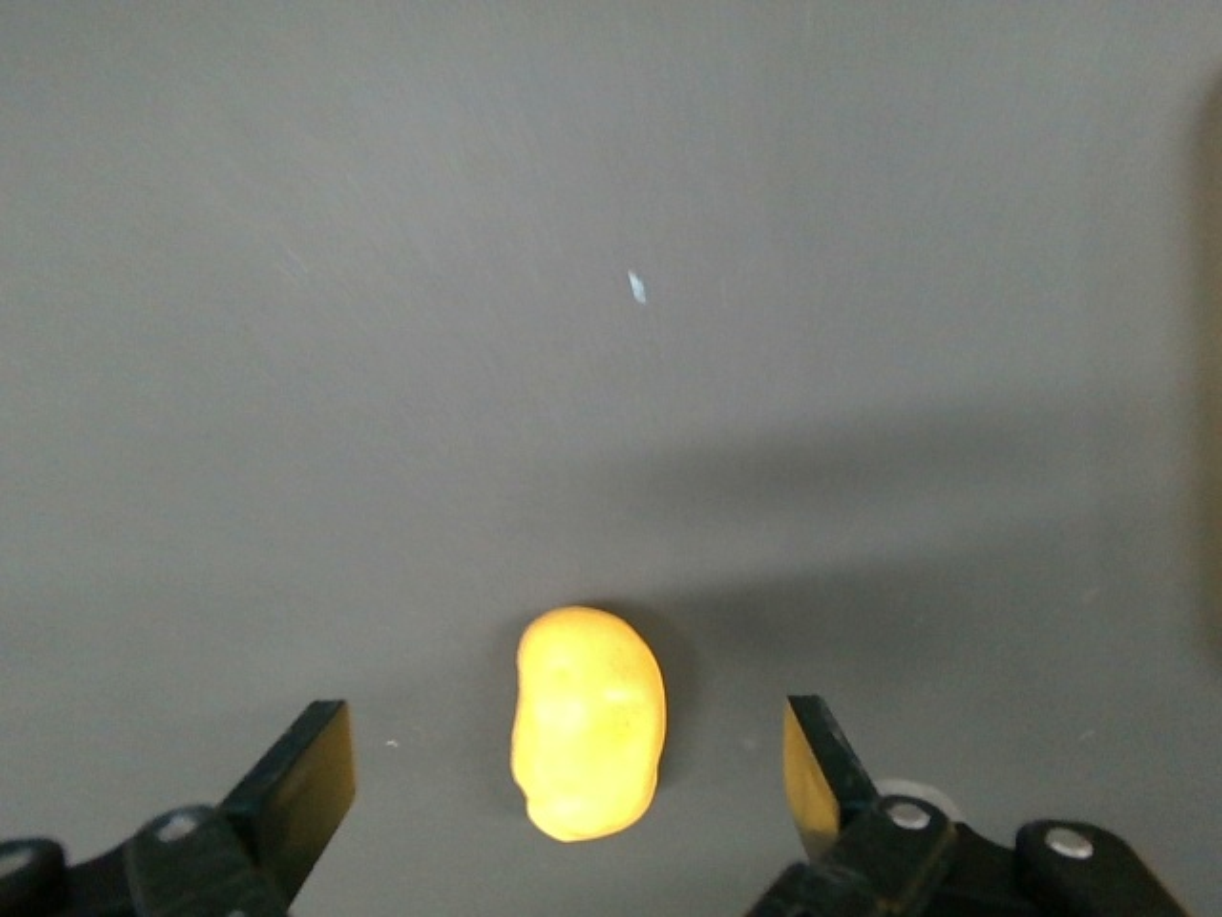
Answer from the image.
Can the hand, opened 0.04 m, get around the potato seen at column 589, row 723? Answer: no
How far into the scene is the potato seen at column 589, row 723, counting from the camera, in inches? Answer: 10.7 in
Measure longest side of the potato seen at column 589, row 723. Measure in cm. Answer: 8.7 cm
